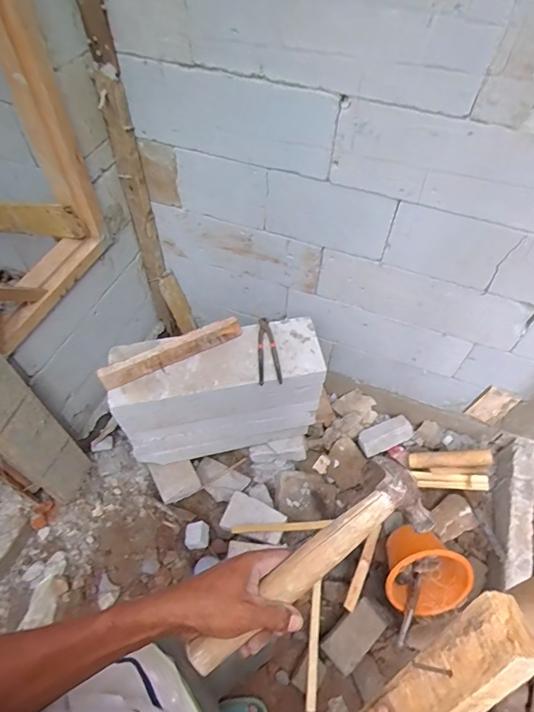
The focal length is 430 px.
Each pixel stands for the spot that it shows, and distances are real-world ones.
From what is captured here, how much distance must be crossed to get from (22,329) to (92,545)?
0.76 m

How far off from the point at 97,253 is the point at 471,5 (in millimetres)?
1019

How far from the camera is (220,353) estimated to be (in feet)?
4.02

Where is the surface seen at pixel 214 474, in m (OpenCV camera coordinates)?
(-0.190, 0.433, 1.577)

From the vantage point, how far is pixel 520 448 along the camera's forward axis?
1.53 metres

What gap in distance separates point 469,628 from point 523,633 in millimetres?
43

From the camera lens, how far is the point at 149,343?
1.25 m

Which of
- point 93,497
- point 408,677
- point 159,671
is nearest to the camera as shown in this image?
point 408,677

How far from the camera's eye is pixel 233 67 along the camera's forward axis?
90.9 centimetres

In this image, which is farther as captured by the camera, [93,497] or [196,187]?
[93,497]

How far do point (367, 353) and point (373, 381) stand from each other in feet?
0.48

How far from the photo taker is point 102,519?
1442mm

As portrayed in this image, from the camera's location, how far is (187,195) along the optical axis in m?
1.24

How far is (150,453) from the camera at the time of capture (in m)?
1.41

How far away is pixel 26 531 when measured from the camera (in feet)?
4.46

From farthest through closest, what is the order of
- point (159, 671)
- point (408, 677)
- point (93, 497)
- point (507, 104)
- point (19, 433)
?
point (93, 497)
point (19, 433)
point (507, 104)
point (159, 671)
point (408, 677)

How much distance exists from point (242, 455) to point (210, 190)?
914mm

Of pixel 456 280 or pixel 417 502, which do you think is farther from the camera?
pixel 456 280

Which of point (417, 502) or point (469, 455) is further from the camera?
point (469, 455)

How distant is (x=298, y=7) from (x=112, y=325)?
98.5 centimetres

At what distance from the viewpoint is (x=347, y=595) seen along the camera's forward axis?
1275 mm

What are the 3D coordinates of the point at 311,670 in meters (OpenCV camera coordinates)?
(0.131, 0.918, 1.261)

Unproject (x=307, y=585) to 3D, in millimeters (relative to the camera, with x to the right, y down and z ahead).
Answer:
(41, 230, 432)
